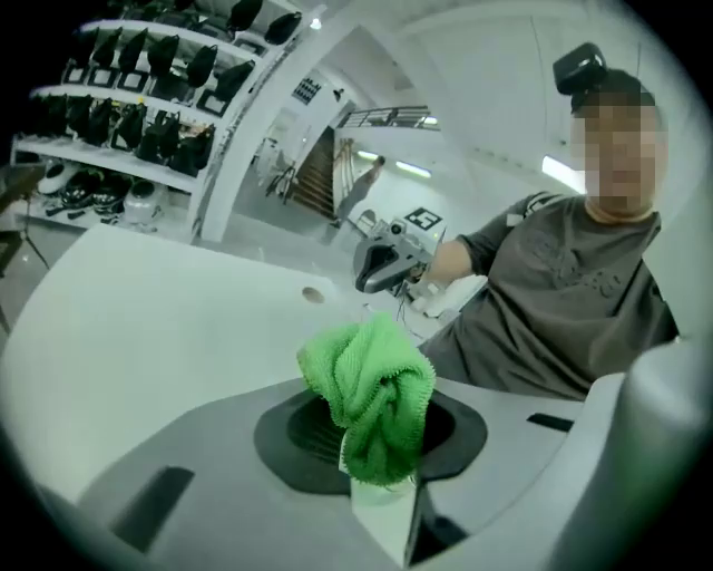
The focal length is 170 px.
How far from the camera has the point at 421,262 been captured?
0.767 ft

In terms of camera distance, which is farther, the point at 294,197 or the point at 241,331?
the point at 294,197

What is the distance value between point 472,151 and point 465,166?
379 millimetres

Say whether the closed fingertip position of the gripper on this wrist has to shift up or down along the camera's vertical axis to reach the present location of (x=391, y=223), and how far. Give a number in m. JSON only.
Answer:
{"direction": "up", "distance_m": 0.153}

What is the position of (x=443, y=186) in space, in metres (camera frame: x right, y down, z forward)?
(1.732, -2.126, 3.129)

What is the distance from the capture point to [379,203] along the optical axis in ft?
13.47

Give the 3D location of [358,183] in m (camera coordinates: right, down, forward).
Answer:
(-0.091, -1.816, 2.732)

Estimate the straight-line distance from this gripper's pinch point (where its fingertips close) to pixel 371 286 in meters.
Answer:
0.10

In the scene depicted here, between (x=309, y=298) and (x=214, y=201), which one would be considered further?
(x=214, y=201)

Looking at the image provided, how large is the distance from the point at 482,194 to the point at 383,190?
242.4 centimetres

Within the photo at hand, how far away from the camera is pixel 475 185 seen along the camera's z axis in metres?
2.48

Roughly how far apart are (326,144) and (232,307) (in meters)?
6.38

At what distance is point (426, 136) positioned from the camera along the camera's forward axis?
259.5cm

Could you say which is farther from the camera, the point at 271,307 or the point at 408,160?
the point at 408,160

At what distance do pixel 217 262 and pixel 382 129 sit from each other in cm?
506.5

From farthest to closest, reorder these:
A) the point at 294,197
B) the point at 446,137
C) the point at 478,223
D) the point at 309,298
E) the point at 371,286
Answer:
1. the point at 294,197
2. the point at 478,223
3. the point at 446,137
4. the point at 309,298
5. the point at 371,286

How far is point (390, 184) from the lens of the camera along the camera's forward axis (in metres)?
3.94

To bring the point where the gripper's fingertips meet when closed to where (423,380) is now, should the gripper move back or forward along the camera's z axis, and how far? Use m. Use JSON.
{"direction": "back", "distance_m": 0.031}

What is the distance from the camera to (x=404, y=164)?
3.63m

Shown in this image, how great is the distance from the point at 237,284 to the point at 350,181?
4.76 m

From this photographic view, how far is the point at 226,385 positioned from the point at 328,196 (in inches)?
178.79

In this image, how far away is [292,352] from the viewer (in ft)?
0.78

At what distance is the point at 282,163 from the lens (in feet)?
7.54

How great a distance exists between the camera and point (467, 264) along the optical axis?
373 millimetres

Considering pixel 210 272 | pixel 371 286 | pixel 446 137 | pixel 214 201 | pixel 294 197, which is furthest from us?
pixel 294 197

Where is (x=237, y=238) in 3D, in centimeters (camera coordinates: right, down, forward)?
(-138.7, -52.6, 158.1)

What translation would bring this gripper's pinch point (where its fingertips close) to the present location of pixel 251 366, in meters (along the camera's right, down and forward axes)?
(-0.150, 0.049, 0.069)
